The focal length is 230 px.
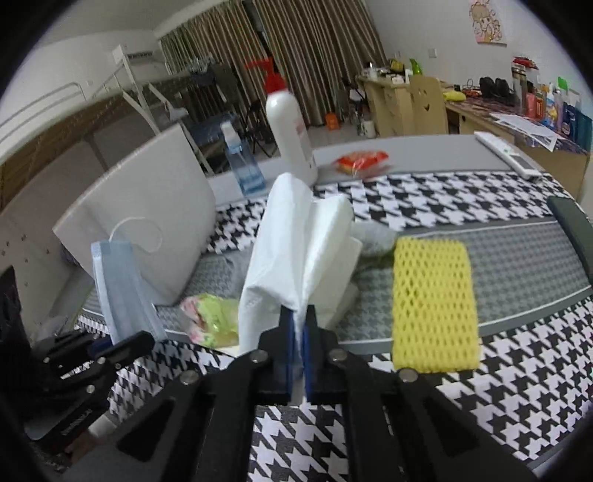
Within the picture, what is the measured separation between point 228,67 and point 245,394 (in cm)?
400.2

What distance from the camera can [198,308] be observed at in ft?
0.57

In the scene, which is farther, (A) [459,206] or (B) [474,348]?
(A) [459,206]

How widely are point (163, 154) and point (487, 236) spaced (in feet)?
1.22

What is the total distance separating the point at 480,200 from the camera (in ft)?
0.68

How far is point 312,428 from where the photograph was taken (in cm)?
11.6

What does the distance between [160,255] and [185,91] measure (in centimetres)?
423.3

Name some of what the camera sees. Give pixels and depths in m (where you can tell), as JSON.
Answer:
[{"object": "yellow foam net", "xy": [434, 304]}, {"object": "folded white tissue", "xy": [289, 252], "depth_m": 0.112}]

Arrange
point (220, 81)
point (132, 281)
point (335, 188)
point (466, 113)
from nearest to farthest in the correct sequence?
point (132, 281), point (335, 188), point (466, 113), point (220, 81)

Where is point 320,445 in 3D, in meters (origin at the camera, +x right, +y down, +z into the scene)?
(0.015, 0.123, 0.106)

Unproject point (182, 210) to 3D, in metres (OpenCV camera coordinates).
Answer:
(-0.143, -0.053, 0.255)

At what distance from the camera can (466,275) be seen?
14.2 cm

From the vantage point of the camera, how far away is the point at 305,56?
2460 millimetres

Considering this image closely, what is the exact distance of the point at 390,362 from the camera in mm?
134

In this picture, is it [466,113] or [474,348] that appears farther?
[466,113]

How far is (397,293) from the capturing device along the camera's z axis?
0.15m

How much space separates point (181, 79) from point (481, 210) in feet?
10.24

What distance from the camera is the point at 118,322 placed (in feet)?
0.42
